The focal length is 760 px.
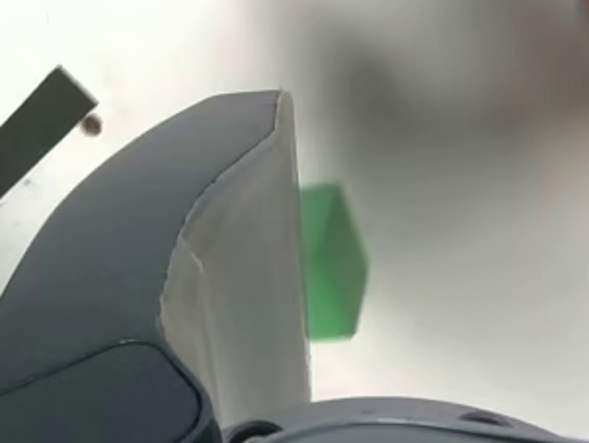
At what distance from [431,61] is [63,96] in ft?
0.448

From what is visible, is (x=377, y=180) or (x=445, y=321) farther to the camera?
(x=445, y=321)

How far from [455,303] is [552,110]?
90mm

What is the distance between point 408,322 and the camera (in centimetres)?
31.1

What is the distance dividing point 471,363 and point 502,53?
138 mm

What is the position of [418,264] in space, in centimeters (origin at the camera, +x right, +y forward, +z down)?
(4.7, 29.3, 1.6)

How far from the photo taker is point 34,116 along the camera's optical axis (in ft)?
0.950

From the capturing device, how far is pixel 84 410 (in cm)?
7.0

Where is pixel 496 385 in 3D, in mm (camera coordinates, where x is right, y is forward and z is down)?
(84, 321, 67)

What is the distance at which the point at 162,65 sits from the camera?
26.4 centimetres

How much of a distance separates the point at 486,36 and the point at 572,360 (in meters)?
0.141

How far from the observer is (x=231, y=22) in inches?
9.80

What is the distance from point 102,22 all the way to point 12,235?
0.388ft

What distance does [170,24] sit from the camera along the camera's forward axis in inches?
10.01

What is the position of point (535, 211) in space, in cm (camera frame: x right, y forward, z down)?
(8.4, 26.7, -0.4)

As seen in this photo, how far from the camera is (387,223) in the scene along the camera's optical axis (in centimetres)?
28.4

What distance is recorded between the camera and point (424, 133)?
25.9 centimetres

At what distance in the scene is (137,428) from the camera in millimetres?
68

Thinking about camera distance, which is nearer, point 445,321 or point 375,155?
point 375,155

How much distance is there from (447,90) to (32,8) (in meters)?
0.147
